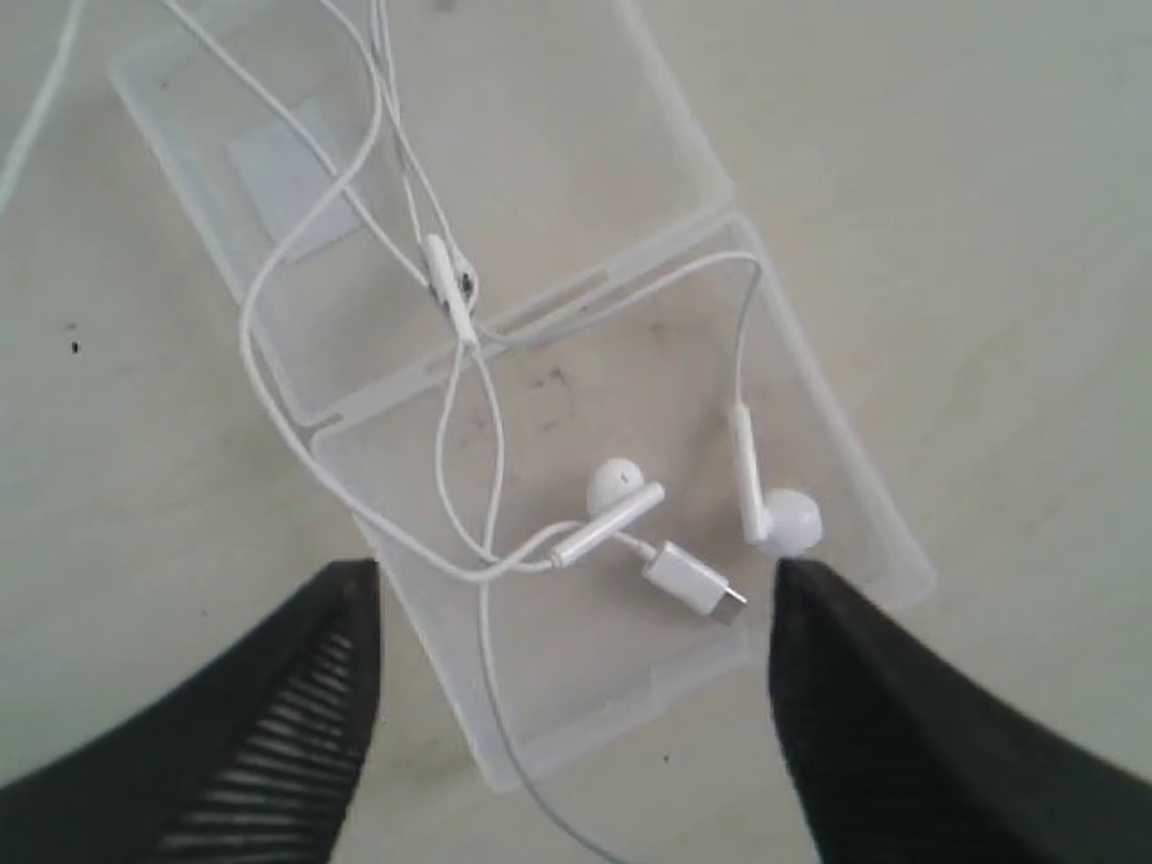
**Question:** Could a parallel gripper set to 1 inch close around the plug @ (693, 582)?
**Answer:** Yes.

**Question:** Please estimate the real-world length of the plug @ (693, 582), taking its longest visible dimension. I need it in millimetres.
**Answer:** Around 25 millimetres long.

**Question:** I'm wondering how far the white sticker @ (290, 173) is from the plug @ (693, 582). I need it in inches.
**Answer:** 5.4 inches or so.

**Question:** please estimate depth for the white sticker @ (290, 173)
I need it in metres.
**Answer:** Maybe 0.212 metres.

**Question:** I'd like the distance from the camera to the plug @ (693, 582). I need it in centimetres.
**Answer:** 21.0 centimetres or so.

